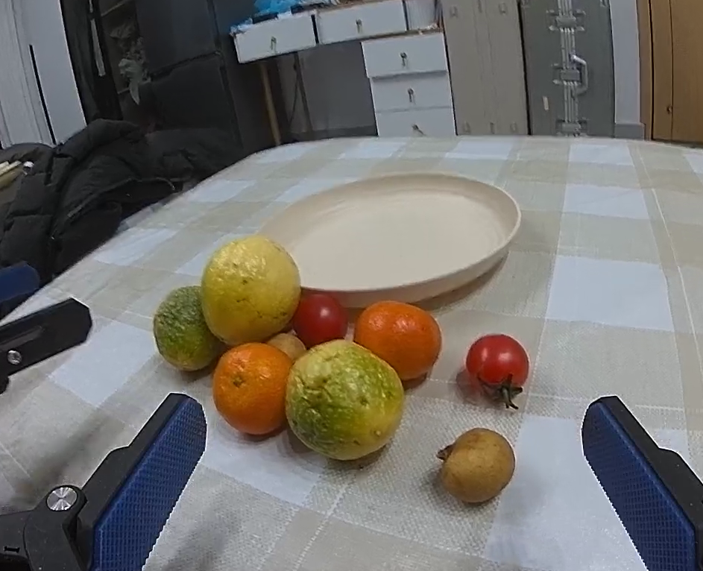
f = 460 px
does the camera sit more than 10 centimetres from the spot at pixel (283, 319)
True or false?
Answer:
True
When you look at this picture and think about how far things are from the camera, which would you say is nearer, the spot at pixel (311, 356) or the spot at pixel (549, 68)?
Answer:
The spot at pixel (311, 356)
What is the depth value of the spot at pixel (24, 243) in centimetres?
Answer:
71.5 centimetres
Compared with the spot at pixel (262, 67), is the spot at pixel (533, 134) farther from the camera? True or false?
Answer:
False
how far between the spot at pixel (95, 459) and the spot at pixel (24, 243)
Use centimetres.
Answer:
71.4 centimetres
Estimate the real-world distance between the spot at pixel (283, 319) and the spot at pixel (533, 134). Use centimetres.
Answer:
226.1 centimetres
